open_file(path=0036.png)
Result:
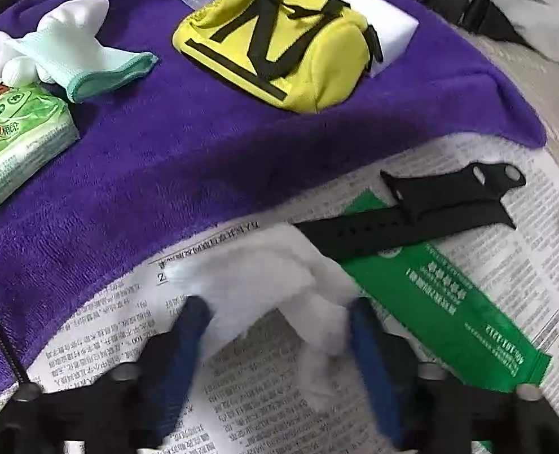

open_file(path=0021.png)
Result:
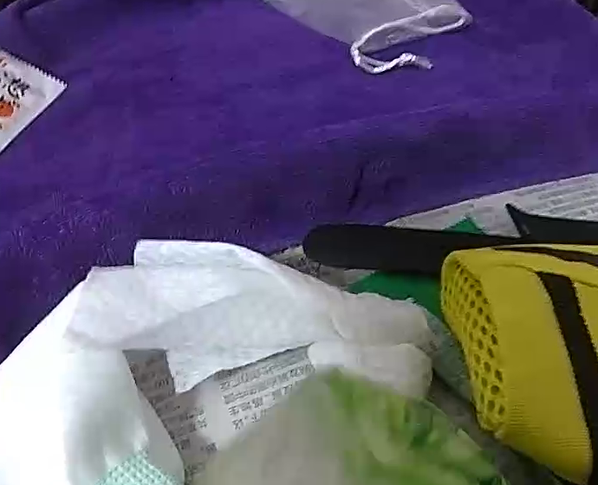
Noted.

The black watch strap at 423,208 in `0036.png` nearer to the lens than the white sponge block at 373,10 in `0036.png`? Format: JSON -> {"estimate": true}
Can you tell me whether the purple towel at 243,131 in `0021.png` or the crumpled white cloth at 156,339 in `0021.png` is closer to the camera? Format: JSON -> {"estimate": "crumpled white cloth"}
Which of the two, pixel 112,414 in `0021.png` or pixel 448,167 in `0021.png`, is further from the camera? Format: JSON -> {"estimate": "pixel 448,167 in `0021.png`"}
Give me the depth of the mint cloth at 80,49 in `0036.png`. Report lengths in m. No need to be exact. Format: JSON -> {"estimate_m": 0.15}
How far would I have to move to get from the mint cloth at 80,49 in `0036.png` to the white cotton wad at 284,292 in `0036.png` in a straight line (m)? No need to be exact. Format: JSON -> {"estimate_m": 0.17}
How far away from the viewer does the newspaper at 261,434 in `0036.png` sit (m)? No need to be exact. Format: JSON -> {"estimate_m": 0.11}
